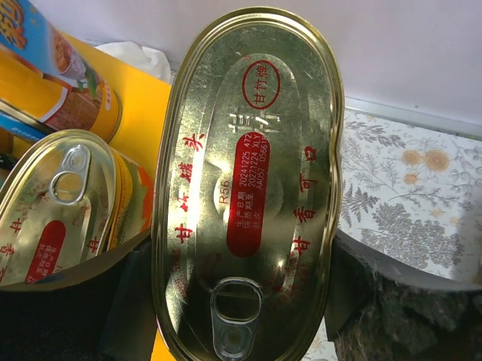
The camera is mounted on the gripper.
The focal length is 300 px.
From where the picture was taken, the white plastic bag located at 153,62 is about 60.2 centimetres away.
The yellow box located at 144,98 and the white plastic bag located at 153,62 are 45.1 centimetres apart.
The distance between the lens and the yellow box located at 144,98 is 21.0 centimetres.
